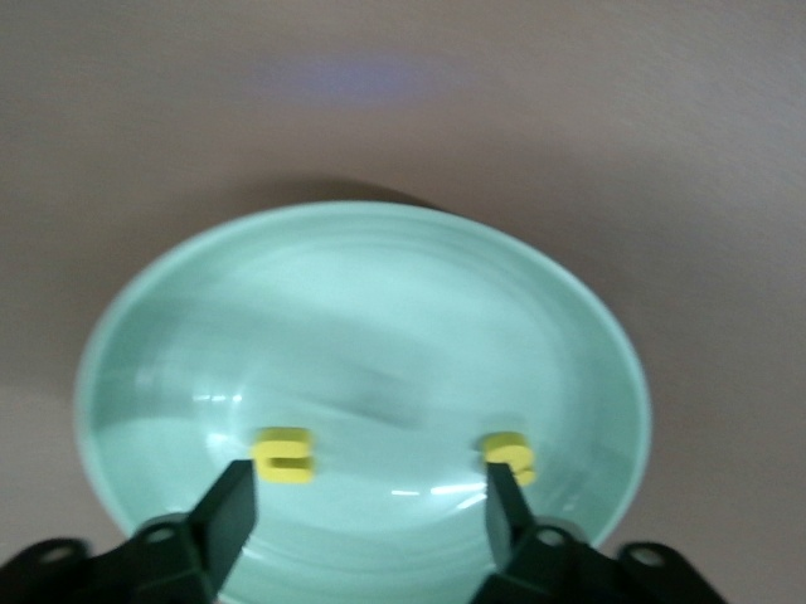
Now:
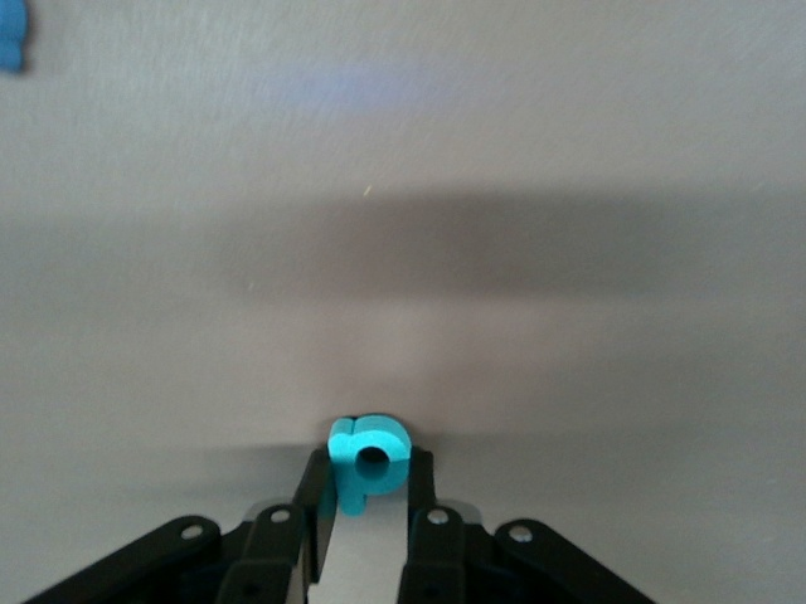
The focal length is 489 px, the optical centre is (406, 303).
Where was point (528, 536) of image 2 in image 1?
on the gripper
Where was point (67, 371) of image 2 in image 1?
out of view
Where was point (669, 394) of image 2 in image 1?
out of view
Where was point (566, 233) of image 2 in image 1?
out of view
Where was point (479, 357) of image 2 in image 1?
out of view
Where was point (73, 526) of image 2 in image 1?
out of view
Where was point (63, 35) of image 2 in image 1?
out of view
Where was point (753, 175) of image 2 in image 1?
out of view
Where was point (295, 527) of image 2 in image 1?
on the gripper
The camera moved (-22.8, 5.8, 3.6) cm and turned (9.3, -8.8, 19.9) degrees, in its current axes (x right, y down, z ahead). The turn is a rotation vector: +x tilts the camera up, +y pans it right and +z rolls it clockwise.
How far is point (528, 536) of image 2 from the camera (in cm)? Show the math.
Same point in image 1: it moves with the camera, so can't triangulate
Depth ≈ 10.7 cm
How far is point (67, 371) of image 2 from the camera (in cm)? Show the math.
Same point in image 1: out of view, so can't triangulate
Depth ≈ 15.3 cm
